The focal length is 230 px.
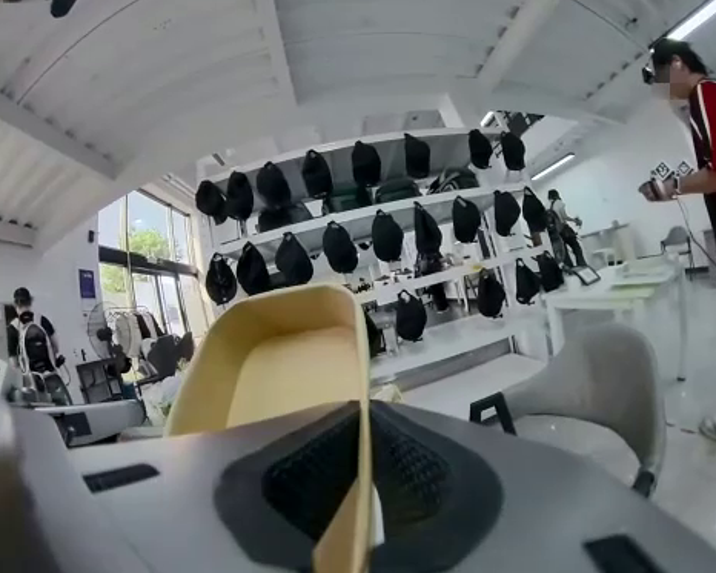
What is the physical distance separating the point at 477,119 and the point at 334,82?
4.337ft

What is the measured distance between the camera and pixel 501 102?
1.81 metres

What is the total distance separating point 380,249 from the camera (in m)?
1.11

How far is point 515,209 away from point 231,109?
233.0 cm

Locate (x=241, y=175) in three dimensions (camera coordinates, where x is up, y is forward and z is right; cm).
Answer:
(58.1, 108.9, -61.1)

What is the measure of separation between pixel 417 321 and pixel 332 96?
6.544 feet

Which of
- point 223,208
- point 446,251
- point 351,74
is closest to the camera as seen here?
point 223,208

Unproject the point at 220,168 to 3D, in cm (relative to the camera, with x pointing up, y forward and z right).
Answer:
(264.5, 447.3, -308.2)

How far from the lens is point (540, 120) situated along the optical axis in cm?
273.2

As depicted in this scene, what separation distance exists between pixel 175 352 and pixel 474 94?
4.22 meters

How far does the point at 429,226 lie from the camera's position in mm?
1094

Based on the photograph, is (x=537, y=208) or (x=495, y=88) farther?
(x=495, y=88)

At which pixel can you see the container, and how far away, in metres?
(271, 387), 0.148 metres

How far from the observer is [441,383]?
65.71 inches

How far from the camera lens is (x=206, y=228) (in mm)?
1096

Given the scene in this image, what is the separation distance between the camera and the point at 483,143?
3.690 feet

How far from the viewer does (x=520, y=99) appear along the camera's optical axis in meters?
1.80

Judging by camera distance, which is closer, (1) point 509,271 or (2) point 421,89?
(1) point 509,271
